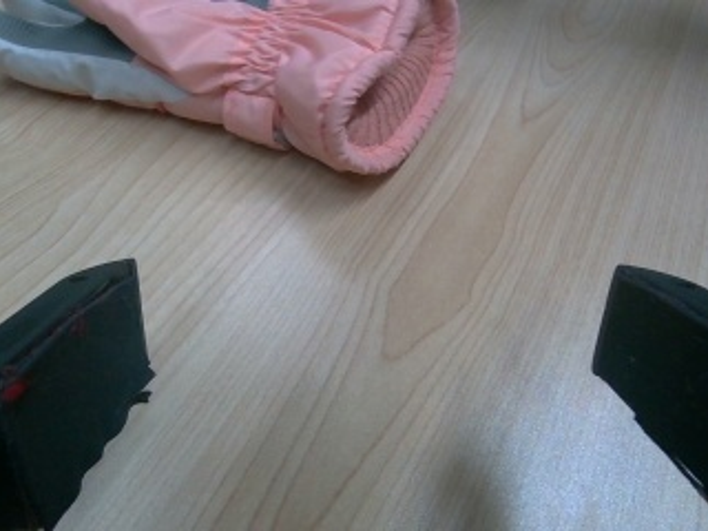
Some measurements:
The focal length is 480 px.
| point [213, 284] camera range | 15.1 cm. |
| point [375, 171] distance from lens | 17.2 cm. |
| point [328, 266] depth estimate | 15.7 cm. |
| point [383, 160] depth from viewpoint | 17.2 cm. |
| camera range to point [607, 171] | 18.9 cm. |
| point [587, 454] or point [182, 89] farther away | Point [182, 89]. |
